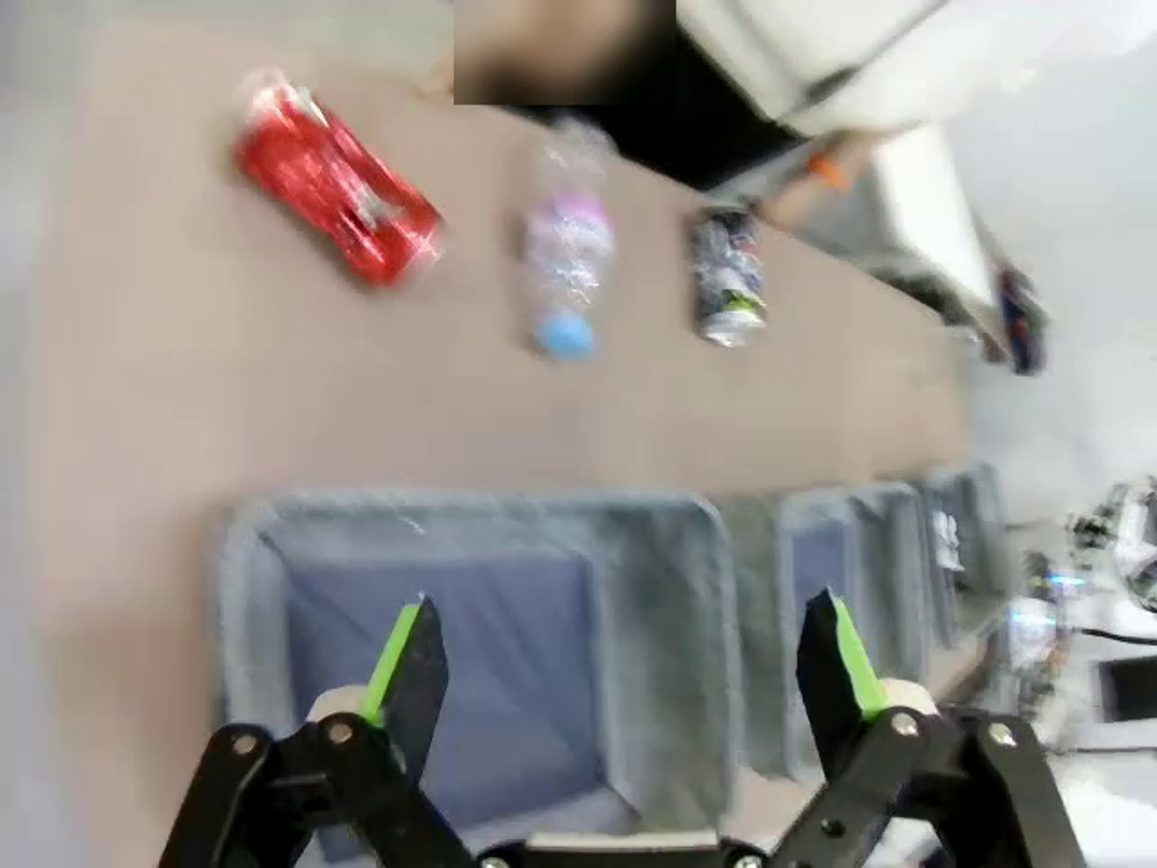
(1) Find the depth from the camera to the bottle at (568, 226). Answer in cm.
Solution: It's 40.3 cm away.
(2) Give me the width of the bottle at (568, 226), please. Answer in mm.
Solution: roughly 57 mm
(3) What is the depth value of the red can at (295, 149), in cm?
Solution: About 28.8 cm from the camera.
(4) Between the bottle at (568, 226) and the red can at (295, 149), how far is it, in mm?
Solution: I get 179 mm.
